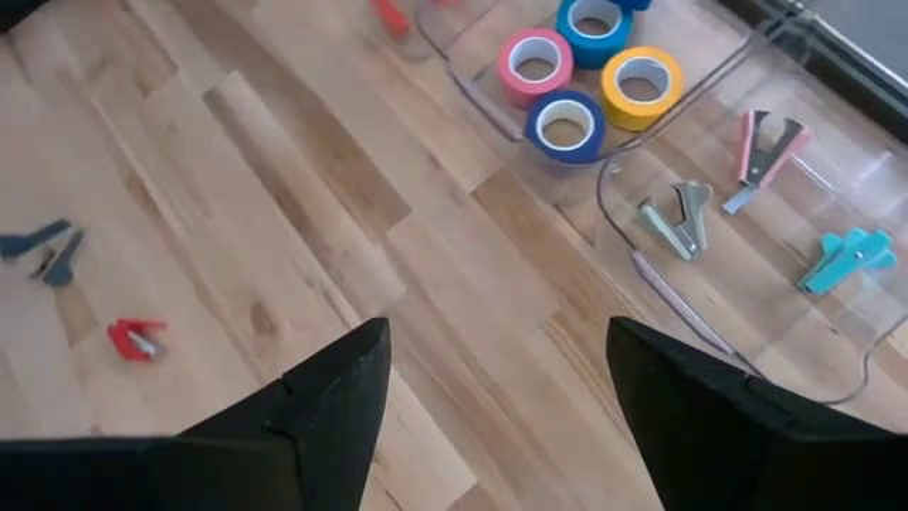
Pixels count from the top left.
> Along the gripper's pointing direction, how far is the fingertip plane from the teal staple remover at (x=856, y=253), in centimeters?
18.7
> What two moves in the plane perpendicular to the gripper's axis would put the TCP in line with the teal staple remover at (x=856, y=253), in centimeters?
25.1 to the right, 4.9 down
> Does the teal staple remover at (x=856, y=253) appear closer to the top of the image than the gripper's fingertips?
yes
